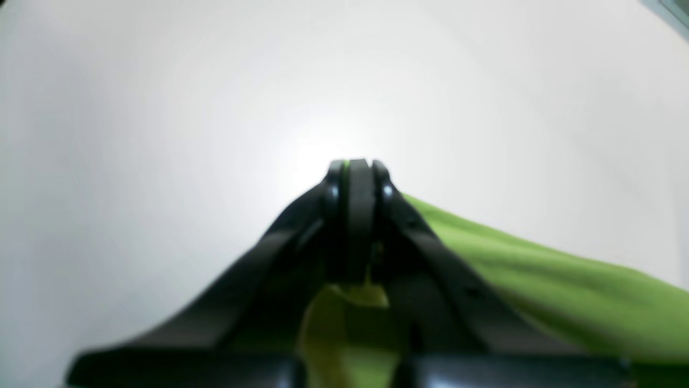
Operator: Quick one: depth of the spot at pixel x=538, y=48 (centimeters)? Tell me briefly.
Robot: Roughly 28.6 centimetres.
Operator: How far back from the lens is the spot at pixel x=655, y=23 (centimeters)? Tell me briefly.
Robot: It's roughly 34.7 centimetres from the lens.
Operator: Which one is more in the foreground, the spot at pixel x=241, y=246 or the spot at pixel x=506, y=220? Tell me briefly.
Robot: The spot at pixel x=241, y=246, by the look of it.
